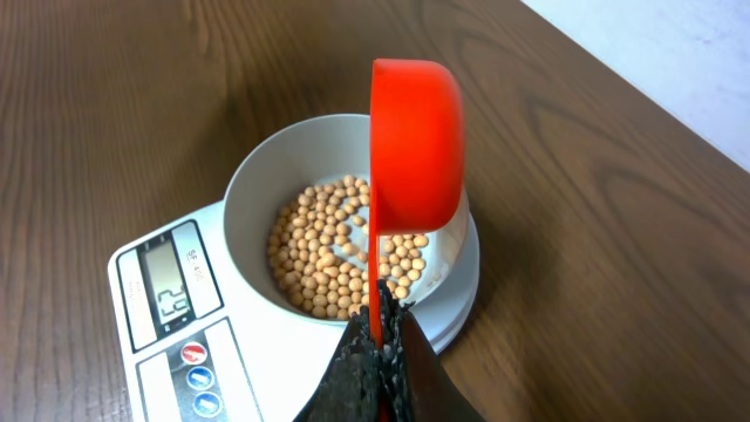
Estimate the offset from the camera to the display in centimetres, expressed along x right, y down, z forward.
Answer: [-12.3, 4.8, 22.9]
